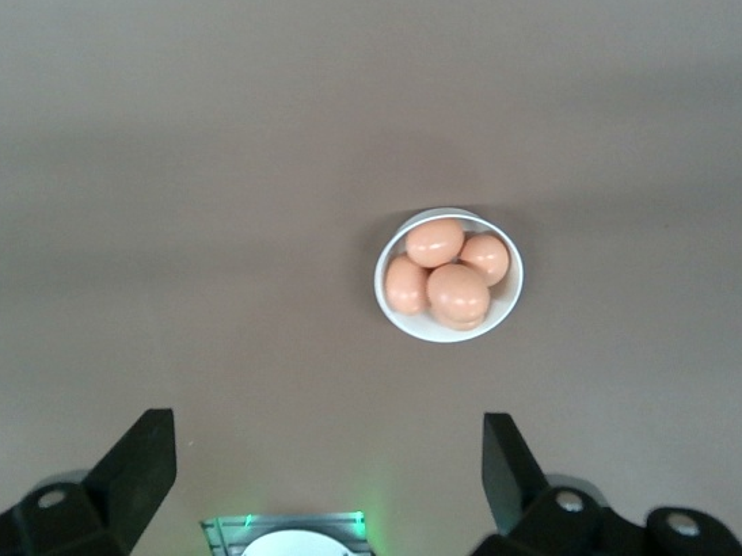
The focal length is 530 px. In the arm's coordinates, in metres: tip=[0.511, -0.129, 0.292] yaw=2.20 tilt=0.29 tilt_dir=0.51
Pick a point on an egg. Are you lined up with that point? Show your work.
Egg: at (459, 293)
Where the gripper would land: (362, 165)
Offset right in the image ≈ 0.073 m
Offset up in the image ≈ -0.078 m
Image right, in the arm's axes = (cos(yaw), sin(yaw)) = (cos(2.20), sin(2.20)) = (-0.589, 0.808)
Image up, in the arm's axes = (-sin(yaw), cos(yaw)) = (-0.808, -0.589)
Move = offset right × image right + offset up × image up = 0.073 × (-0.589, 0.808) + (-0.078) × (-0.808, -0.589) = (0.020, 0.105) m
Goal = tip + move = (0.511, -0.129) + (0.020, 0.105) = (0.531, -0.024) m
Distance to move = √(0.020² + 0.105²) = 0.107 m
Lined up (within 0.02 m)? 0.107 ≥ 0.02, so no
